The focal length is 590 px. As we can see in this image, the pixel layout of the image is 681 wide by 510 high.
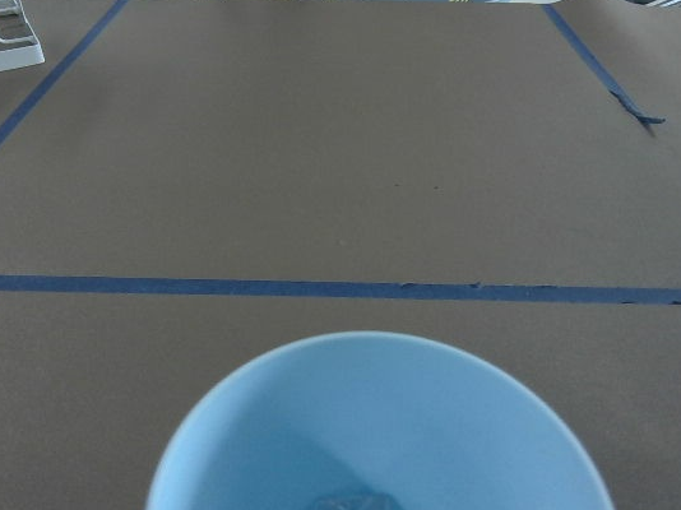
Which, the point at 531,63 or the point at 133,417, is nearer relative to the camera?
the point at 133,417

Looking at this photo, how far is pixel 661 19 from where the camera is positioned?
1.772ft

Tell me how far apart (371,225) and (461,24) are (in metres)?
0.301

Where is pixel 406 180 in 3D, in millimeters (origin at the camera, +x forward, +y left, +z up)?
(331, -37, 42)

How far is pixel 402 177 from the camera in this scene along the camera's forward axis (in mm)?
332

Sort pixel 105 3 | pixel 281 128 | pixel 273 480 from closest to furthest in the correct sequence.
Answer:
pixel 273 480 < pixel 281 128 < pixel 105 3

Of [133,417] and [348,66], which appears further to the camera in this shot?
[348,66]

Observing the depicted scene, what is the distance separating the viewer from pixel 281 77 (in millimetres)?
430

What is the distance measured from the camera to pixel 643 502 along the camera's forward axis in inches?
7.54

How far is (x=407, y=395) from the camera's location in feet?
0.502

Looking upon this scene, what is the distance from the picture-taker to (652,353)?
0.239m

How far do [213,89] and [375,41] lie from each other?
15.1 cm

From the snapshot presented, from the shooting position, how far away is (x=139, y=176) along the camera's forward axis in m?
0.328

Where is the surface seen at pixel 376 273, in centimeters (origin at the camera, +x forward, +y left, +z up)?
(27.2, -1.7, -0.8)

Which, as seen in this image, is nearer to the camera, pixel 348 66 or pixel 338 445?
pixel 338 445

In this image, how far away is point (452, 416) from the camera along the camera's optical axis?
0.494 feet

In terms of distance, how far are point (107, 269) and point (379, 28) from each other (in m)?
0.340

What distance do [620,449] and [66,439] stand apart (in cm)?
19.1

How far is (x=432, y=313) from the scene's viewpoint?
254mm

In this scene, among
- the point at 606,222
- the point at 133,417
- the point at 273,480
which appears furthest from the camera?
the point at 606,222

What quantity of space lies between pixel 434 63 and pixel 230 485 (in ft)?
1.264

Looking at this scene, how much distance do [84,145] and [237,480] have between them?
27.2 cm

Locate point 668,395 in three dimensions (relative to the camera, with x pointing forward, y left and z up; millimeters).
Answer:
(224, -123, -53)
